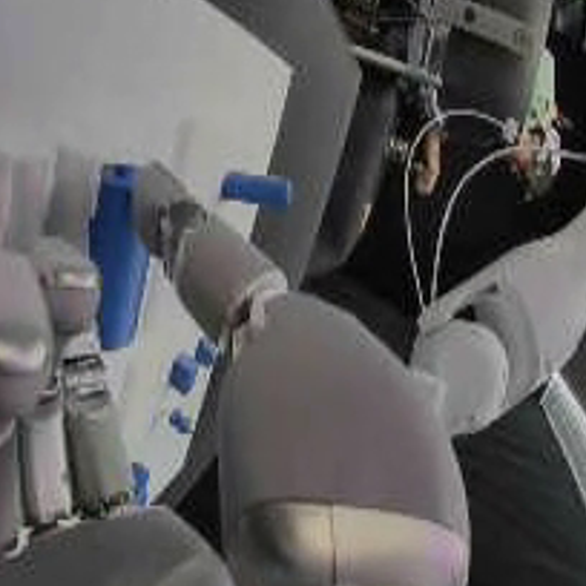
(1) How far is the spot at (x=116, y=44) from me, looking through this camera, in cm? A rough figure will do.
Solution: about 13 cm
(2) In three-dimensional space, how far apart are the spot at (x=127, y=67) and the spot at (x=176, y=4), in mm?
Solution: about 40 mm
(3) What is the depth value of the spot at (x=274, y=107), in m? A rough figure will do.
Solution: about 0.31 m
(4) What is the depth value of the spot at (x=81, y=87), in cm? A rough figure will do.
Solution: about 12 cm
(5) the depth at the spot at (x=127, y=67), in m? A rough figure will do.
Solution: about 0.14 m
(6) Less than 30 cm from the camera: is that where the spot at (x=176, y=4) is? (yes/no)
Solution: yes
